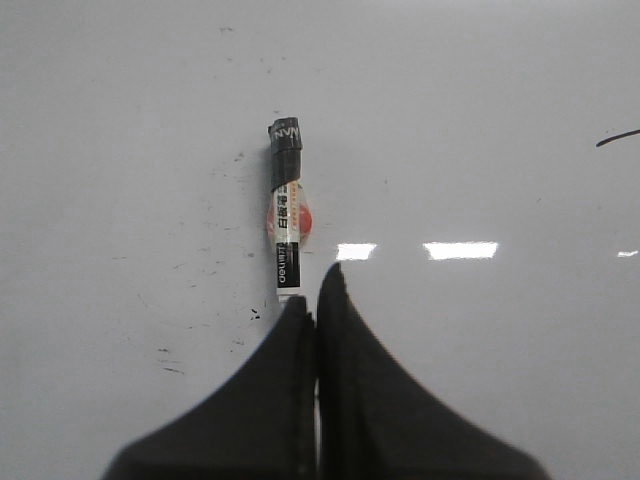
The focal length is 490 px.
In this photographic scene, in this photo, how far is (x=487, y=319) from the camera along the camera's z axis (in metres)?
0.327

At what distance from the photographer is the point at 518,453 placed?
0.201 ft

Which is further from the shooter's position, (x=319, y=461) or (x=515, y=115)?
(x=515, y=115)

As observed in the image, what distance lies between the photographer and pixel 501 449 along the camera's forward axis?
0.062 m

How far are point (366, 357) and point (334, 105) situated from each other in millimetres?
277

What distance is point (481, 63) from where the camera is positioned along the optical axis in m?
0.353

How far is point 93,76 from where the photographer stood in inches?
13.57

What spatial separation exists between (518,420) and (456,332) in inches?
2.63

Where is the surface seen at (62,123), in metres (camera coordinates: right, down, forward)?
(-0.177, -0.065, 0.339)

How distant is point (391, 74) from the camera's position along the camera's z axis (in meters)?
0.350

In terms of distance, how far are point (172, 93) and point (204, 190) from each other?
7.3cm

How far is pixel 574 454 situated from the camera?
0.316 meters

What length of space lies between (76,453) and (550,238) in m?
0.339

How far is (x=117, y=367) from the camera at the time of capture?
12.50 inches

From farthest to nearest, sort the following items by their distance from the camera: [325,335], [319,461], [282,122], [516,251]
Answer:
[516,251]
[282,122]
[325,335]
[319,461]

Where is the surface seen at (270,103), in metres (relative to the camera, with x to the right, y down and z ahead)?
(-0.035, -0.080, 0.345)

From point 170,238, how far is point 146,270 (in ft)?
0.085

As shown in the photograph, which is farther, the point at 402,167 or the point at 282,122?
the point at 402,167

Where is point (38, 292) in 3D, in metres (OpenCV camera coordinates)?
(-0.184, 0.049, 0.323)

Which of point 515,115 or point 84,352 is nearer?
point 84,352

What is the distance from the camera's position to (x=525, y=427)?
1.045 ft

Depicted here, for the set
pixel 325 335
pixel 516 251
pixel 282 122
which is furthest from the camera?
pixel 516 251

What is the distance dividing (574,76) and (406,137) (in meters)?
0.129
